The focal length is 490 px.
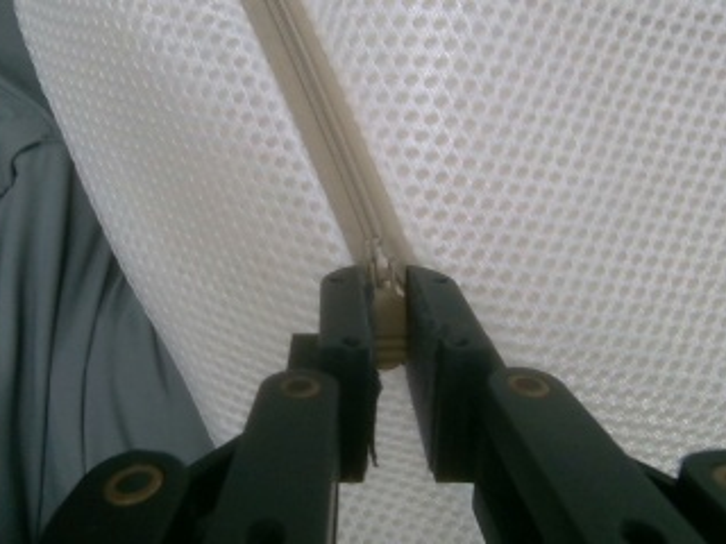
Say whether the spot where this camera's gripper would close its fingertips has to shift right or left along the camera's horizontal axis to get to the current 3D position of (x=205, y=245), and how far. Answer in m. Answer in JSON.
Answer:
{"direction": "left", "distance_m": 0.043}

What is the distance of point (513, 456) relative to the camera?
0.201 feet

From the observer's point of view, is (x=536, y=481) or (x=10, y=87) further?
(x=10, y=87)

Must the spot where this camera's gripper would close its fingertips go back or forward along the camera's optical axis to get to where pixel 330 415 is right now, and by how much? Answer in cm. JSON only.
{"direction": "back", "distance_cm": 4.9}

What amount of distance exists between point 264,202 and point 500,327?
64 millimetres

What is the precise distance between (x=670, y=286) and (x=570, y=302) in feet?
0.09

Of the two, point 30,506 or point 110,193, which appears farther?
point 30,506

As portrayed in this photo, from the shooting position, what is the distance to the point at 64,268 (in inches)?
8.93

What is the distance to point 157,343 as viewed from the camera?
0.739 feet

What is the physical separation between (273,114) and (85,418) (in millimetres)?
185

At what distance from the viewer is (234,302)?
0.12 meters

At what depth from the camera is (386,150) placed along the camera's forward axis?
4.28 inches

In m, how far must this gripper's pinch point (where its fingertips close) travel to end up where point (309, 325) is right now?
0.02

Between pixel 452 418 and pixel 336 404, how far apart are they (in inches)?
0.83

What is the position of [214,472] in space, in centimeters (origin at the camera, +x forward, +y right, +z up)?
(6.1, -1.9, -2.5)

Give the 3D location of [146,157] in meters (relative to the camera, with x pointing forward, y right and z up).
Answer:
(0.121, -0.054, 0.029)

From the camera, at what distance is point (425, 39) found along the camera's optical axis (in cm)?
10.3

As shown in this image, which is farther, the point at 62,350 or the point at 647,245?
the point at 62,350

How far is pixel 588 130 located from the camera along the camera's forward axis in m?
0.12

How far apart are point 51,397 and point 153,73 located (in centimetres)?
17.8

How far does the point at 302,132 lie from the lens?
10.5cm

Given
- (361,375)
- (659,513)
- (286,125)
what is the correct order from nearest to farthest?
(659,513)
(361,375)
(286,125)

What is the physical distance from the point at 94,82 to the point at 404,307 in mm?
96

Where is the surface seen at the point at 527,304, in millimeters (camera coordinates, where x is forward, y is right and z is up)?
(121, 40, -8)

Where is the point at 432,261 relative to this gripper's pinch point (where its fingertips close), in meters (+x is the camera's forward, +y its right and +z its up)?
(0.004, 0.013, 0.009)

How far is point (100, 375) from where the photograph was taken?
21.9 cm

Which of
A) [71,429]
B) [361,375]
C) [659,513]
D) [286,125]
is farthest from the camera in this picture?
[71,429]
